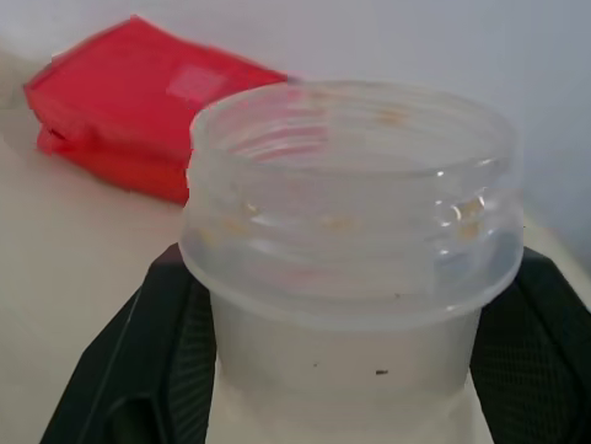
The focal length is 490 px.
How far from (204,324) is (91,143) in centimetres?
39.3

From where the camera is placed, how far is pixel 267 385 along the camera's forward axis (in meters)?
0.076

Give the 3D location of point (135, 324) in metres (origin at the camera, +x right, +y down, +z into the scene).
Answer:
(-0.021, 0.014, 0.065)

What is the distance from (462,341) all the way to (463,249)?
1.5cm

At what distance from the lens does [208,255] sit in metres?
0.071

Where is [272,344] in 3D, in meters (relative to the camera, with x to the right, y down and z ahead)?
(-0.003, 0.017, 0.069)

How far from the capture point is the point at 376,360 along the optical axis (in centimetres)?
7.0

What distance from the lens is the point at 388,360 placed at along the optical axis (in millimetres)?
70

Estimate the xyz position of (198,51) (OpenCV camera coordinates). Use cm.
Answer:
(-10.7, -18.8, 52.7)

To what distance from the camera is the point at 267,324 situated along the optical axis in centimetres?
6.7

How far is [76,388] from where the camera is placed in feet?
0.199

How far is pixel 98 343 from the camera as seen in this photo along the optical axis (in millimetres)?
65

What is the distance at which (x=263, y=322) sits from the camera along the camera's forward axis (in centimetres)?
6.7

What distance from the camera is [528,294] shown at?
71 mm
